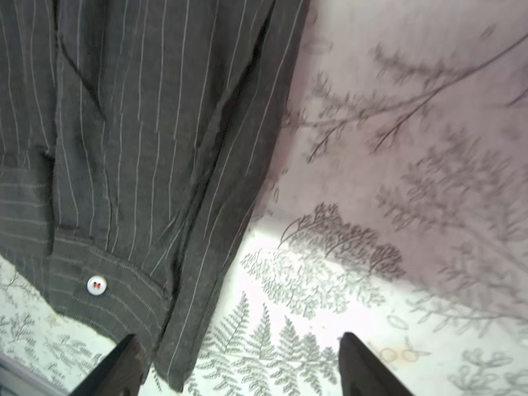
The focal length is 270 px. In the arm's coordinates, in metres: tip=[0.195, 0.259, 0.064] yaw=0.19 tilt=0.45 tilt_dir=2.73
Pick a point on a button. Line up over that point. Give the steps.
Button: pixel (96, 284)
Where the gripper would land: (273, 278)
Offset right in the image ≈ -0.116 m
Offset up in the image ≈ -0.019 m
Image right, in the arm's axes = (cos(yaw), sin(yaw)) = (cos(0.19), sin(0.19)) = (0.982, 0.189)
Image up, in the arm's axes = (-sin(yaw), cos(yaw)) = (-0.189, 0.982)
Move = offset right · image right + offset up · image up = -0.116 · (0.982, 0.189) + (-0.019) · (-0.189, 0.982) = (-0.110, -0.041) m
Goal = tip + move = (0.195, 0.259) + (-0.110, -0.041) = (0.085, 0.218) m
Distance to move = √((-0.110)² + (-0.041)²) = 0.117 m
Already lined up (within 0.02 m)? 0.117 ≥ 0.02, so no
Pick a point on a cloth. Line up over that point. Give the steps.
Cloth: pixel (106, 83)
Where the gripper would land: (273, 278)
Offset right in the image ≈ -0.094 m
Offset up in the image ≈ 0.097 m
Image right, in the arm's axes = (cos(yaw), sin(yaw)) = (cos(0.19), sin(0.19)) = (0.982, 0.189)
Image up, in the arm's axes = (-sin(yaw), cos(yaw)) = (-0.189, 0.982)
Move = offset right · image right + offset up · image up = -0.094 · (0.982, 0.189) + 0.097 · (-0.189, 0.982) = (-0.111, 0.077) m
Goal = tip + move = (0.195, 0.259) + (-0.111, 0.077) = (0.084, 0.336) m
Distance to move = √((-0.111)² + 0.077²) = 0.135 m
Already lined up (within 0.02 m)? 0.135 ≥ 0.02, so no
